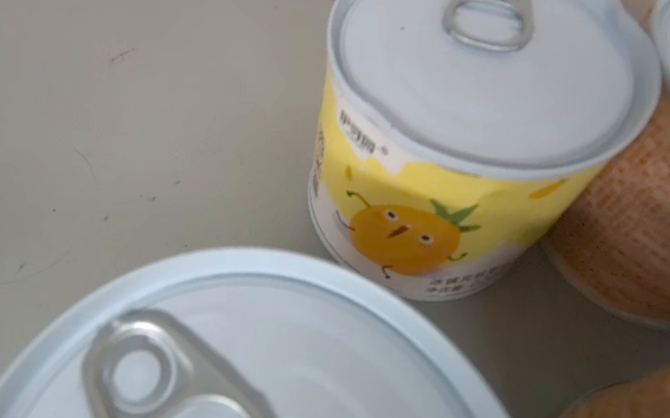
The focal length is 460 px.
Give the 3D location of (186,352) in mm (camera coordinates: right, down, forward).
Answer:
(-21, 19, 62)

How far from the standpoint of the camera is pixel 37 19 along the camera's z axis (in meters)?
0.200

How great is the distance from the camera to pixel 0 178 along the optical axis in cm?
15.3

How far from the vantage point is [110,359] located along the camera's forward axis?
60 millimetres

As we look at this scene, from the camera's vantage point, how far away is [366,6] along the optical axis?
0.129m

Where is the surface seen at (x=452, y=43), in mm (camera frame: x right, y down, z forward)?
(27, -38, 125)

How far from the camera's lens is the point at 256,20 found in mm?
213

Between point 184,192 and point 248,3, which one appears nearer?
point 184,192

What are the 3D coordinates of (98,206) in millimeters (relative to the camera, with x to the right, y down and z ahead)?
(-85, -1, 153)

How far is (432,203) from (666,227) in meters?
0.061

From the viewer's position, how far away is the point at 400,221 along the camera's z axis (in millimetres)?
121

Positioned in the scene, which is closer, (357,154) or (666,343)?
(357,154)

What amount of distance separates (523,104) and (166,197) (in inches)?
4.41

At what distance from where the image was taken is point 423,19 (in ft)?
0.422

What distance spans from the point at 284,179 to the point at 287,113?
31mm

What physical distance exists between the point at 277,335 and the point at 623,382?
122 mm

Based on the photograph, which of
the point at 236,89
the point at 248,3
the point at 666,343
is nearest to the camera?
the point at 666,343

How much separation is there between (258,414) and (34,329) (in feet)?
0.356

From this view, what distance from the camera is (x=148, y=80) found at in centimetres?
18.7

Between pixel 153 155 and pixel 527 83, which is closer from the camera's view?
pixel 527 83

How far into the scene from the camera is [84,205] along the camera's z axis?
15.2 cm

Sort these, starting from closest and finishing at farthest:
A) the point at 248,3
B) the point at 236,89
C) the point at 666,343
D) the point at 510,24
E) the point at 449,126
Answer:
1. the point at 449,126
2. the point at 510,24
3. the point at 666,343
4. the point at 236,89
5. the point at 248,3

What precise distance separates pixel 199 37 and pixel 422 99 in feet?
0.429
